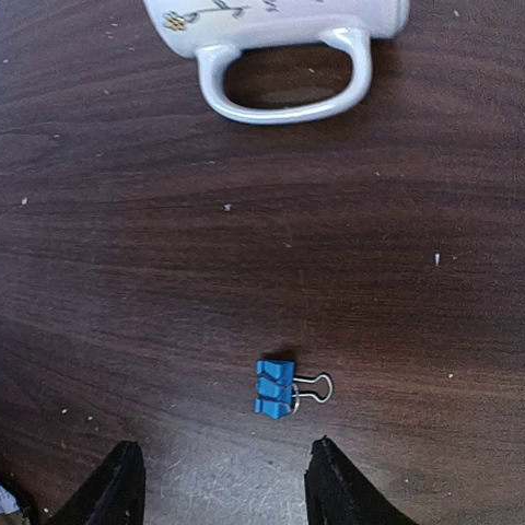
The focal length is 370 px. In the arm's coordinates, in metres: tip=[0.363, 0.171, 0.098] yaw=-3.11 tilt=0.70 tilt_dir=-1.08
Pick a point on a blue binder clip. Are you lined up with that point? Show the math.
Blue binder clip: pixel (280, 396)
Spot straight below the gripper: (280, 408)
Error right in the image ≈ -0.001 m
Error up in the image ≈ 0.006 m
Image right, in the arm's axes = (cos(yaw), sin(yaw)) = (cos(-3.11), sin(-3.11)) = (-1.000, -0.032)
Image up, in the arm's axes = (-sin(yaw), cos(yaw)) = (0.032, -1.000)
Move = error right · image right + error up · image up = -0.001 · (-1.000, -0.032) + 0.006 · (0.032, -1.000) = (0.001, -0.006) m
Target = tip + move = (0.363, 0.171) + (0.001, -0.006) = (0.364, 0.165) m
Length of the move = √(0.001² + (-0.006)²) = 0.006 m
Lined up (within 0.02 m)? 0.006 < 0.02, so yes
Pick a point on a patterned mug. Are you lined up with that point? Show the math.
Patterned mug: pixel (211, 32)
Spot straight below the gripper: (280, 408)
Error right in the image ≈ -0.013 m
Error up in the image ≈ 0.171 m
Image right, in the arm's axes = (cos(yaw), sin(yaw)) = (cos(-3.11), sin(-3.11)) = (-1.000, -0.032)
Image up, in the arm's axes = (-sin(yaw), cos(yaw)) = (0.032, -1.000)
Move = error right · image right + error up · image up = -0.013 · (-1.000, -0.032) + 0.171 · (0.032, -1.000) = (0.018, -0.171) m
Target = tip + move = (0.363, 0.171) + (0.018, -0.171) = (0.381, 0.000) m
Length of the move = √(0.018² + (-0.171)²) = 0.172 m
Lined up (within 0.02 m)? 0.172 ≥ 0.02, so no
